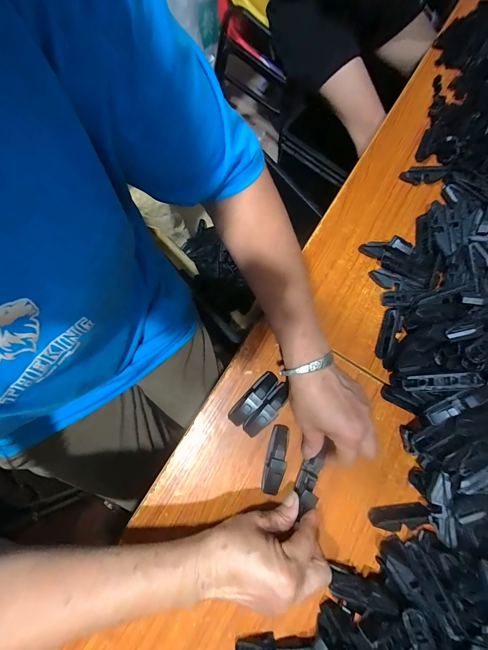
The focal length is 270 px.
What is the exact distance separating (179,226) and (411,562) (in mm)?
919

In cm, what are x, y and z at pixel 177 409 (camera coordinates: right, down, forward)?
(-11.4, 14.4, 46.8)

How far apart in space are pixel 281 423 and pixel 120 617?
220mm

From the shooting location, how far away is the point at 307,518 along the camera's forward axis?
0.938 ft

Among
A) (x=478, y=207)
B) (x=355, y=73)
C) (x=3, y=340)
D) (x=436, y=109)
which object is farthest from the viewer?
(x=355, y=73)

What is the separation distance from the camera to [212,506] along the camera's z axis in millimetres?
316

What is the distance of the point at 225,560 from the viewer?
0.238 meters

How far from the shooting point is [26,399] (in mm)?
244

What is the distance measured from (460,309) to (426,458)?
18.8 cm

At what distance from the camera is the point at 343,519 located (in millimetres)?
326

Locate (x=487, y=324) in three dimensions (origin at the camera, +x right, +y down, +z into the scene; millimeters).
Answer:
(284, -1, 320)

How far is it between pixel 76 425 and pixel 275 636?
362 millimetres

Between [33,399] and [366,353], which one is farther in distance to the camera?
[366,353]

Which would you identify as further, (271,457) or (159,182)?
(271,457)

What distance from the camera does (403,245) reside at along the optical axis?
37.3 centimetres

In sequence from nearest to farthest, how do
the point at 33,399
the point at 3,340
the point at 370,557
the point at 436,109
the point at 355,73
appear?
1. the point at 3,340
2. the point at 33,399
3. the point at 370,557
4. the point at 436,109
5. the point at 355,73

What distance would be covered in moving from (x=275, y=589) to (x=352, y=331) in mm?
285

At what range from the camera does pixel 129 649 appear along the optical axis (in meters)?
0.285

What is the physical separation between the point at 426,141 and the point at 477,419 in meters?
0.438

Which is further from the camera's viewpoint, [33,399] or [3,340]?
[33,399]

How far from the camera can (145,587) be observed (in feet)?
0.746

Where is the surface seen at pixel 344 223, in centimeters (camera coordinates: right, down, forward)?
(14.8, -15.1, 40.7)

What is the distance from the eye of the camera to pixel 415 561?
1.010ft
